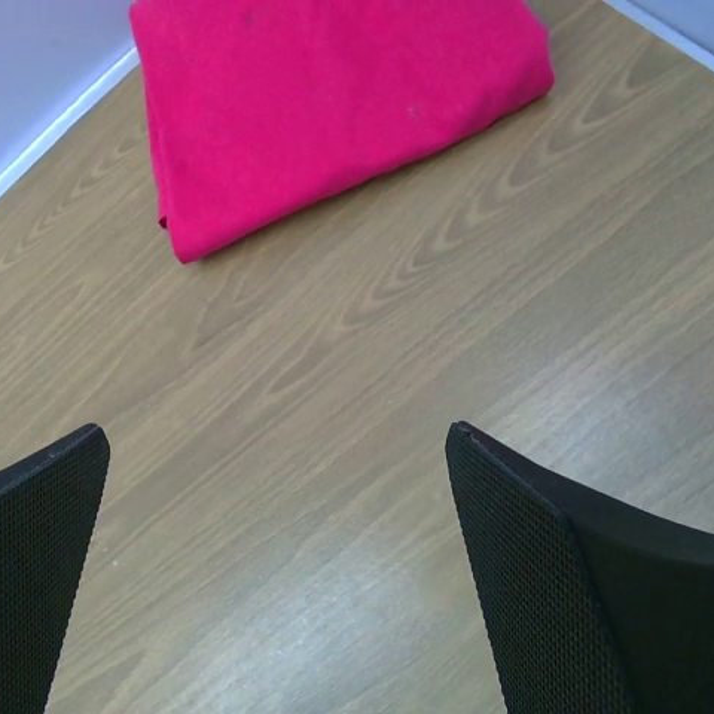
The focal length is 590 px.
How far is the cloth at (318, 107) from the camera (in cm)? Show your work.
Actual size ≈ 25.8 cm
Edges: (150, 132), (553, 73)
Size in pixels = √((553 − 150)² + (132 − 73)²) = 407 px
Distance = focal length × actual size / size in pixels = 590 × 25.8 / 407 = 37.4 cm
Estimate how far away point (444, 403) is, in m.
0.299
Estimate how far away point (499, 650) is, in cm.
11.4
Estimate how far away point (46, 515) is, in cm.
11.4
